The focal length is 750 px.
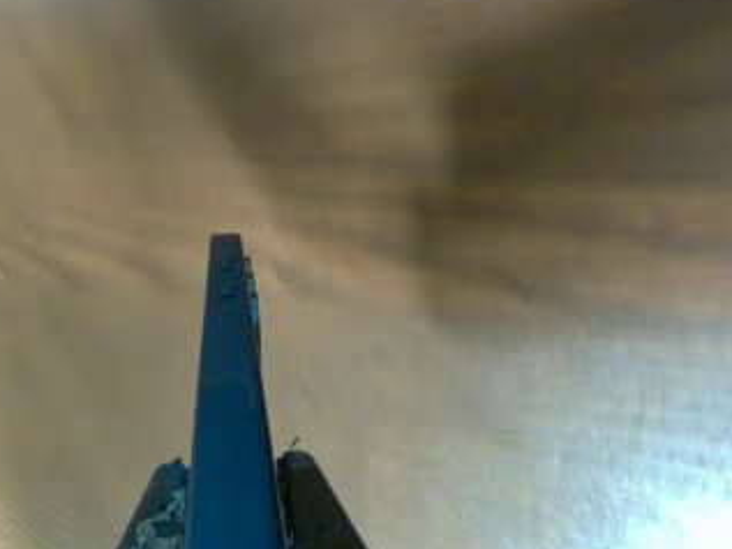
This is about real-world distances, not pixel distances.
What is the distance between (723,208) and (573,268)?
37 mm

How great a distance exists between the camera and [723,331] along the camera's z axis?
189 millimetres

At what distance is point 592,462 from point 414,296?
0.220ft

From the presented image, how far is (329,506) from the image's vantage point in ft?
0.266

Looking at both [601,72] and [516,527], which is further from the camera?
[516,527]

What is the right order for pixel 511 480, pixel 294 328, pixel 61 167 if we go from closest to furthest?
pixel 511 480 < pixel 294 328 < pixel 61 167

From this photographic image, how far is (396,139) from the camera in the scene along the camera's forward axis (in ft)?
0.786

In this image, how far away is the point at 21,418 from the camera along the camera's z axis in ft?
1.404

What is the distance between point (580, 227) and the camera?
0.677 ft

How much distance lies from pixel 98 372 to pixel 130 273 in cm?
6.3

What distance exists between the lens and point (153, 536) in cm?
7.2

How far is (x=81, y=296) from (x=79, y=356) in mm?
33

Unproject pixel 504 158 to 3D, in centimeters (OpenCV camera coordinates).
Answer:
(3.7, -3.2, 21.8)

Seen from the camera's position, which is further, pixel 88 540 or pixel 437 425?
pixel 88 540

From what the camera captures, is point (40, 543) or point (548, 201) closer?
point (548, 201)

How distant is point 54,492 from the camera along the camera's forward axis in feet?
1.339

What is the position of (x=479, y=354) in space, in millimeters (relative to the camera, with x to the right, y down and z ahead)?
(31, 23, 229)

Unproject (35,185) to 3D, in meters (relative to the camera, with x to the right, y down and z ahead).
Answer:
(-0.185, -0.050, 0.394)

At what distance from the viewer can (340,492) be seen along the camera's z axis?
267mm

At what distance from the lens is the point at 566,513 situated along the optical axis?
0.216 meters

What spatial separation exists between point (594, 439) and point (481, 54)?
0.355 feet

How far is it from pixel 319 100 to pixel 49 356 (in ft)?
0.787

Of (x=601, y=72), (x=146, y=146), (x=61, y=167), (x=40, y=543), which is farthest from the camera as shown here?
(x=40, y=543)
